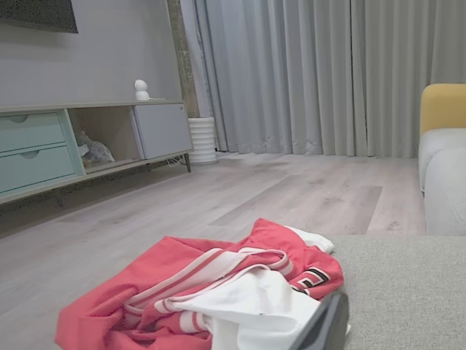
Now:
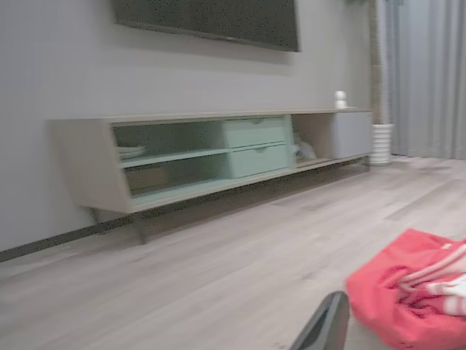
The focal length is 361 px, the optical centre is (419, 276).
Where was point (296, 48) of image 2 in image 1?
[71, 28]
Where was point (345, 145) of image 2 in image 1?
[150, 143]
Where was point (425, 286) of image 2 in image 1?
[153, 304]
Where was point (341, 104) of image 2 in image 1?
[143, 95]
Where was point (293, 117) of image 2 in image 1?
[72, 112]
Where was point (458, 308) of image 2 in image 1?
[194, 324]
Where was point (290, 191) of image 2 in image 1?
[84, 202]
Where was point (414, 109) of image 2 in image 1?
[239, 101]
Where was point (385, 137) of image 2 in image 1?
[207, 132]
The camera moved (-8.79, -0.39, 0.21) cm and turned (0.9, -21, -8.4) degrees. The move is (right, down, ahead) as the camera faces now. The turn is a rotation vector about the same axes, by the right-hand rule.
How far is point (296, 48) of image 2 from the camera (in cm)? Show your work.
In image 1: (71, 28)
Lens distortion: too large to triangulate
Estimated depth: about 243.9 cm
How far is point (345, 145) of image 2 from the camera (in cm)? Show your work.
In image 1: (150, 143)
Lens distortion: too large to triangulate
Estimated depth: about 271.7 cm
